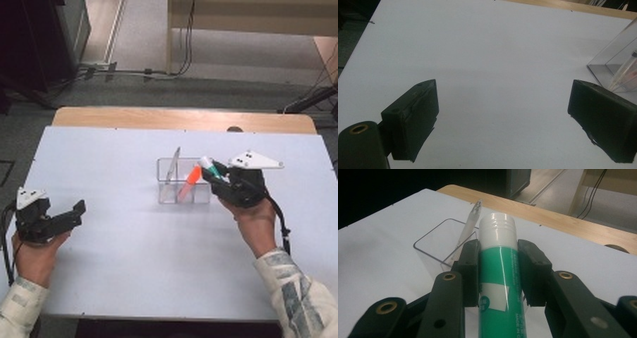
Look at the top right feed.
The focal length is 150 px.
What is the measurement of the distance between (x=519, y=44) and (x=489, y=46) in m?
0.052

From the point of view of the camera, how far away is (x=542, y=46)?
266 millimetres

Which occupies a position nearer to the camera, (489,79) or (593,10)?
(489,79)

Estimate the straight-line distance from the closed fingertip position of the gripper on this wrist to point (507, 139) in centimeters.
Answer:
6.7

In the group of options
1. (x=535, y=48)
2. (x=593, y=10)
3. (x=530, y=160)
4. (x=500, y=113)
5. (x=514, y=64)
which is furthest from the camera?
(x=593, y=10)

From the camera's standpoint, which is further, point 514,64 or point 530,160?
point 514,64

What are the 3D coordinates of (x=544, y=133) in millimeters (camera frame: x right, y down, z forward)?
(64, 55, 170)

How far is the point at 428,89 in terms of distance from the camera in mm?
82

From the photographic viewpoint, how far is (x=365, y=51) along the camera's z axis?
18.6 cm

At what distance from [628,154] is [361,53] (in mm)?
250

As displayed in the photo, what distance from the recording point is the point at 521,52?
9.60 inches

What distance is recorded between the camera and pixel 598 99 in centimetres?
6.9

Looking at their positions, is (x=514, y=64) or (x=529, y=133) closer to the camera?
(x=529, y=133)

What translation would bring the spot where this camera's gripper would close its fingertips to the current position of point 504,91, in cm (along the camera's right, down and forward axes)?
(1.2, 0.1, 8.0)

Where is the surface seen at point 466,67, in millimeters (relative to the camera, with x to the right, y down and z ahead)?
(-28, -22, 202)

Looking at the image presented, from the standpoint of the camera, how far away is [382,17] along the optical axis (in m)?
0.227

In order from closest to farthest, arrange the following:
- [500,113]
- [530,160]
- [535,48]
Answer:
[530,160] → [500,113] → [535,48]

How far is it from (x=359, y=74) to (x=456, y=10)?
7.32 inches

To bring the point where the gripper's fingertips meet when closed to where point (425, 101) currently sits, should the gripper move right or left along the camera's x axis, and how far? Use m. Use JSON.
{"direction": "left", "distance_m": 0.041}

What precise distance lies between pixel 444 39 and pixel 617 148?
22.2 cm

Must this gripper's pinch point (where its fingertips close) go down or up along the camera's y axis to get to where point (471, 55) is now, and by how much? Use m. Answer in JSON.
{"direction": "up", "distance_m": 0.049}

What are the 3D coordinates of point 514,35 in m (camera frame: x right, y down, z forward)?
(0.048, -0.087, 0.269)

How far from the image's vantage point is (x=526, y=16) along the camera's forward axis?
0.316 meters

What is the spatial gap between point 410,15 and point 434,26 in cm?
4.3

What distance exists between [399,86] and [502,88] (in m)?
0.119

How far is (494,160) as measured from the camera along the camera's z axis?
14.4 cm

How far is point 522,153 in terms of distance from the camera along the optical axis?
153mm
